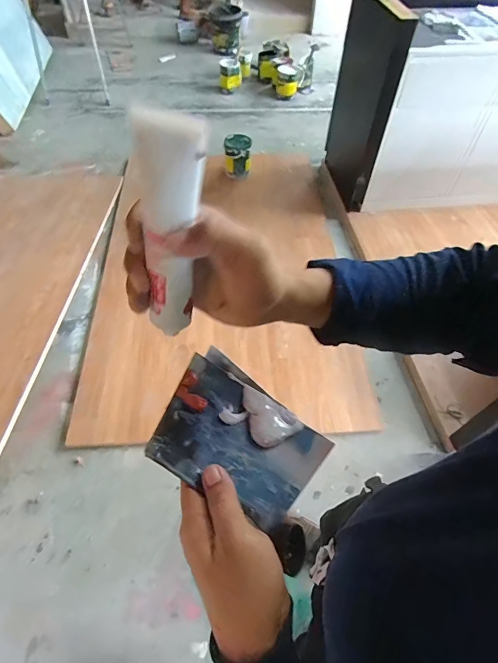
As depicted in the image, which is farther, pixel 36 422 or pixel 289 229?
pixel 289 229

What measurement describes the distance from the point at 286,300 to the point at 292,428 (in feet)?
0.38

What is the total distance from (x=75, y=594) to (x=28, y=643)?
0.469 ft

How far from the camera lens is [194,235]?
0.24m

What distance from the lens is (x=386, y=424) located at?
147.2 cm

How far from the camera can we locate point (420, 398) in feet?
4.69

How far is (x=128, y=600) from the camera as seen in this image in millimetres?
1148

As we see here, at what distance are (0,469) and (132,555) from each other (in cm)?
51.2

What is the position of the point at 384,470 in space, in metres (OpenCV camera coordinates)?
(0.477, 0.491, 1.341)

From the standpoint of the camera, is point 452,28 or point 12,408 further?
point 452,28

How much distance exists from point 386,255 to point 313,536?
1.34m

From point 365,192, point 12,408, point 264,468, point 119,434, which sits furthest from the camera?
point 365,192

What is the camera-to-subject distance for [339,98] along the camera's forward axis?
6.740ft

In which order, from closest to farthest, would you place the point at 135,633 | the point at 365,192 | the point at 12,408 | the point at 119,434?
the point at 135,633 < the point at 12,408 < the point at 119,434 < the point at 365,192

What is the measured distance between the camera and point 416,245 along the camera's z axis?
6.244 feet

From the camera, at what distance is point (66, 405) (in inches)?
57.26

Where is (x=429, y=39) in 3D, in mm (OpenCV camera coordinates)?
(720, -1164, 1515)

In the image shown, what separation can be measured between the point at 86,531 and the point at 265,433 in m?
1.19

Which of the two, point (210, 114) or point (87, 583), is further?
point (210, 114)

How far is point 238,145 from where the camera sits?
2.15 metres

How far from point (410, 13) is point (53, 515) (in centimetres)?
223.9

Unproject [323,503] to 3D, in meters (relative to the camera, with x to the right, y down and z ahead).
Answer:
(0.251, 0.576, 1.273)

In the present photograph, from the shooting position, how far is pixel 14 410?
125.3 centimetres
